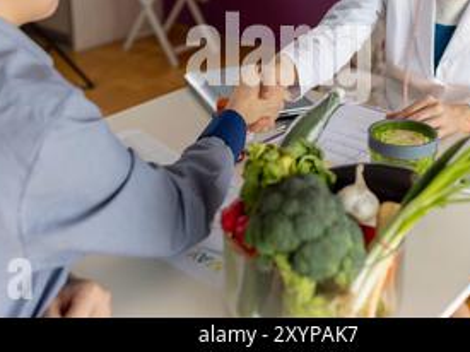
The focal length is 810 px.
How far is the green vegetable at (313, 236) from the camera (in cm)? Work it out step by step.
Edges: (305, 174), (305, 316)
Actual span ~ 15.6 cm
Apparent span = 316 - 174 = 142 px
Depth = focal length * actual span / apparent span = 810 * 15.6 / 142 = 89.0 cm
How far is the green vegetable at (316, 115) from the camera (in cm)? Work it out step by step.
Edges: (282, 146), (339, 90)
Actual span ~ 13.9 cm
Apparent span = sqrt((339 - 282)**2 + (146 - 90)**2) = 80 px
Depth = focal length * actual span / apparent span = 810 * 13.9 / 80 = 140.7 cm
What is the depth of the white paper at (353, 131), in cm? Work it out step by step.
Edges: (353, 103), (333, 166)
Actual span ~ 12.7 cm
Apparent span = sqrt((353 - 333)**2 + (166 - 103)**2) = 66 px
Depth = focal length * actual span / apparent span = 810 * 12.7 / 66 = 155.9 cm
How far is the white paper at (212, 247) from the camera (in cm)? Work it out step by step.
Edges: (241, 180), (174, 267)
Actual span ~ 15.6 cm
Apparent span = sqrt((241 - 174)**2 + (267 - 180)**2) = 110 px
Depth = focal length * actual span / apparent span = 810 * 15.6 / 110 = 114.9 cm
